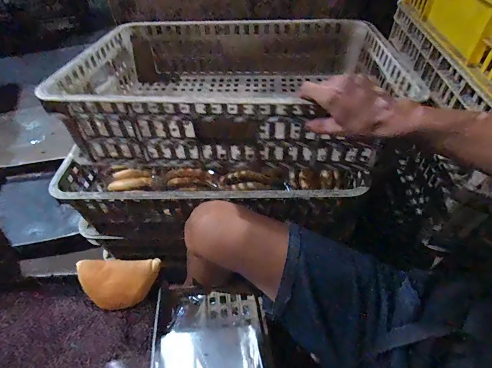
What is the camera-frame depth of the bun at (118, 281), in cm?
50.5
